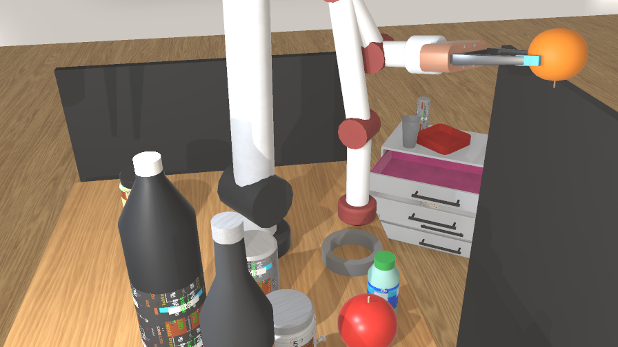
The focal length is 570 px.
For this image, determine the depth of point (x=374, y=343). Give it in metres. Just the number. 0.744
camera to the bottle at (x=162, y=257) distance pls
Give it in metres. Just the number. 0.641
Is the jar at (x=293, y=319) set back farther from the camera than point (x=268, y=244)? No
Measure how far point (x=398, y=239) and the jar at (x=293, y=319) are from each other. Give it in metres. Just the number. 1.709
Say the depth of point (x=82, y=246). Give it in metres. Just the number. 1.011
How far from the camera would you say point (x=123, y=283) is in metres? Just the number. 0.922
